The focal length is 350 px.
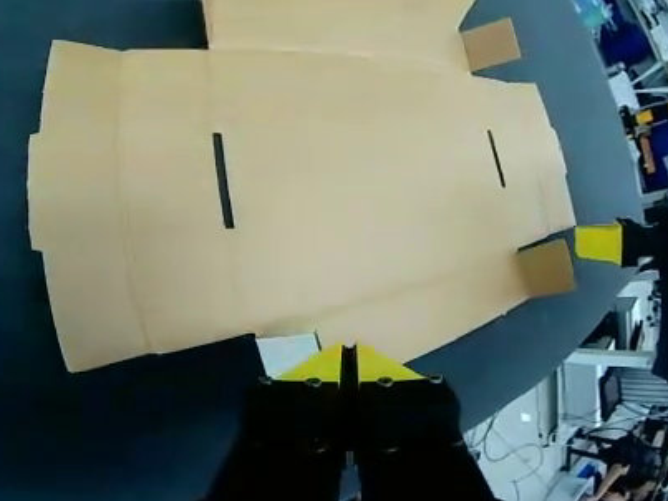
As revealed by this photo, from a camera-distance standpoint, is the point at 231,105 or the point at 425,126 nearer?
the point at 231,105

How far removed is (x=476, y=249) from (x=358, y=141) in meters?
0.10

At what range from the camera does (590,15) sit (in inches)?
84.72

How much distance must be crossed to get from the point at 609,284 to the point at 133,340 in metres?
0.45

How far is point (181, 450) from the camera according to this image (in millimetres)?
130

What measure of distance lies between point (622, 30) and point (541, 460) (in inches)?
167.79

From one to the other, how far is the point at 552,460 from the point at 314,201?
7.499 feet

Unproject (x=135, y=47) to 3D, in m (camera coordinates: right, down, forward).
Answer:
(-0.099, -0.096, 0.129)

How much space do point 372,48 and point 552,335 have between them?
0.876 feet

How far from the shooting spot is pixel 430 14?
0.21 meters

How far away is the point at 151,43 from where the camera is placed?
13.3 centimetres

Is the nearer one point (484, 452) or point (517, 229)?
point (517, 229)

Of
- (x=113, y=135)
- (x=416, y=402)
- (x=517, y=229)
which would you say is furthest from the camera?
(x=517, y=229)

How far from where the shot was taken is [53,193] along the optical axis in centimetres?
11.3

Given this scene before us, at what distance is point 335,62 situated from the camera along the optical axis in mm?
176

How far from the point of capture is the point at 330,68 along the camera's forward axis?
17.5 centimetres

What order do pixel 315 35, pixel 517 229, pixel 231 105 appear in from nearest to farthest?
pixel 231 105 < pixel 315 35 < pixel 517 229

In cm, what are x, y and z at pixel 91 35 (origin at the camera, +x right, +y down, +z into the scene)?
(-12.3, -10.2, 11.8)

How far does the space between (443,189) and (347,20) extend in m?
0.12

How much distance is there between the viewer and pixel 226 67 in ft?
0.49

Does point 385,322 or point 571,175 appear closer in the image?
point 385,322

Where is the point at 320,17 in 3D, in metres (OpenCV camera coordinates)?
(-0.009, -0.137, 0.174)

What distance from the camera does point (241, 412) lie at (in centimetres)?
14.4
